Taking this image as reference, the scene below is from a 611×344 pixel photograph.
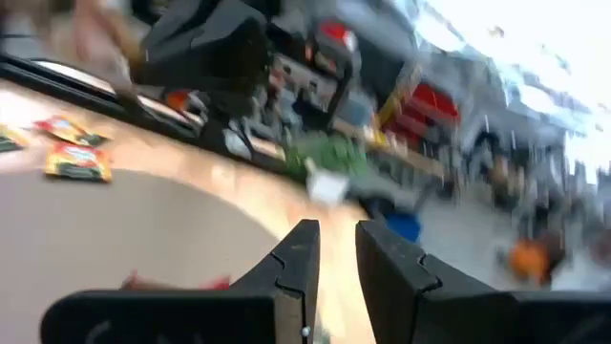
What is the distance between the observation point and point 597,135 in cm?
402.4

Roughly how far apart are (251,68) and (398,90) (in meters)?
4.119

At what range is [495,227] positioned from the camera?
417.5 centimetres

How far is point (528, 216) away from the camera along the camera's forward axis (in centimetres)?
408.2

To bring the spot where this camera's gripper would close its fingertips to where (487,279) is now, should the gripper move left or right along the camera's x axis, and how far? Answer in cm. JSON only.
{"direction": "right", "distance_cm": 166.4}

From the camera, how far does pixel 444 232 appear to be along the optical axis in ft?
11.367

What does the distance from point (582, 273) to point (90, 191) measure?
4860mm

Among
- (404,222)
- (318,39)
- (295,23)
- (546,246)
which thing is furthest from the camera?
(546,246)

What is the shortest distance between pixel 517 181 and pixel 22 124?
5.005 m

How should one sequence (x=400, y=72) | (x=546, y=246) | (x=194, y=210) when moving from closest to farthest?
(x=194, y=210) → (x=546, y=246) → (x=400, y=72)

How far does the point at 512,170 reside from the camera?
4229 mm

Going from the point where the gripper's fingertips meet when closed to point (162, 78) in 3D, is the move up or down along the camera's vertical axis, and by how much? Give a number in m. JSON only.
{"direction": "up", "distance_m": 0.069}

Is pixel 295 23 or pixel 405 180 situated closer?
pixel 295 23

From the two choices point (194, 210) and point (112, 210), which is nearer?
point (112, 210)

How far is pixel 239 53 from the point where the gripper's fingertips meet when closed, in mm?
135

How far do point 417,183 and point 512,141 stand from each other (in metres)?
1.520

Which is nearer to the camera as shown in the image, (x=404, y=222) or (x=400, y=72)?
(x=404, y=222)

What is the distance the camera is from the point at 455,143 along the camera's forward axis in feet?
13.913

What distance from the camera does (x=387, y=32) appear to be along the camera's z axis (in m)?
3.800

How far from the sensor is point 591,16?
3.690 metres

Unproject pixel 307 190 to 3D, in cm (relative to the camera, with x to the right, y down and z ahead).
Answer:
(0.1, 3.6, 64.9)

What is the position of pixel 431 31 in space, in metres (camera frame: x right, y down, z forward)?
(1.557, -1.791, 3.859)

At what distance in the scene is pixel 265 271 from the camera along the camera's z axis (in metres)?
0.066

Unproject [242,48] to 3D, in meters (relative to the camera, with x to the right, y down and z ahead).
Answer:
(-0.040, -0.077, 0.189)

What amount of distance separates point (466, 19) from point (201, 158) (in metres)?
4.377

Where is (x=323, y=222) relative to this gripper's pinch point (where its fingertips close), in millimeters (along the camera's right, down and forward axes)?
(18, 70, 455)

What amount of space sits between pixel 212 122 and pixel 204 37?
44.1cm
